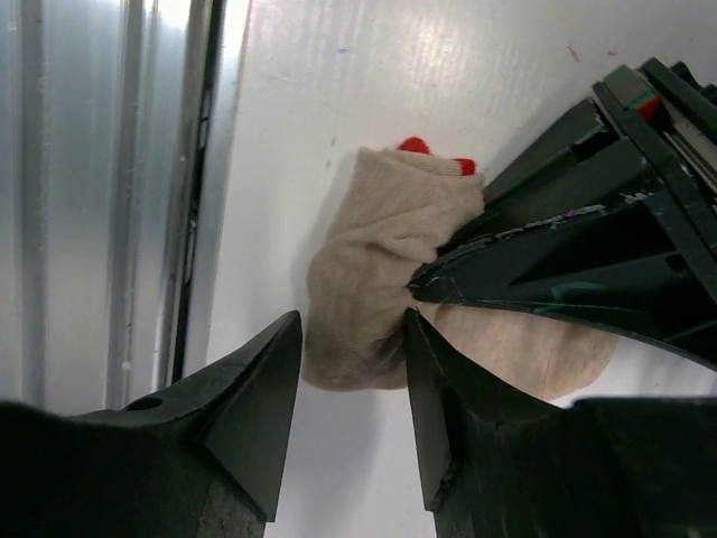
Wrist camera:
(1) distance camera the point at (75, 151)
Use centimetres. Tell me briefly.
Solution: From the lens, the point at (75, 151) is about 14.3 cm away.
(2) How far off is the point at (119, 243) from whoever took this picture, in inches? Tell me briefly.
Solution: Seen from the camera, the point at (119, 243) lies at a depth of 6.0 in.
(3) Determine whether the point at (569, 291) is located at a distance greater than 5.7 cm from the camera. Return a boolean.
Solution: true
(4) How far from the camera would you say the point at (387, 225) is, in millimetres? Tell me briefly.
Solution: The point at (387, 225) appears at a camera distance of 127 mm.
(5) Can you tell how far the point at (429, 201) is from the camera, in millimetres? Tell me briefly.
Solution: The distance between the lens and the point at (429, 201) is 128 mm.
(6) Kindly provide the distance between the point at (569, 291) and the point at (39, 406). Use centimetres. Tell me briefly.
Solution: The Euclidean distance from the point at (569, 291) to the point at (39, 406) measures 19.9 cm.
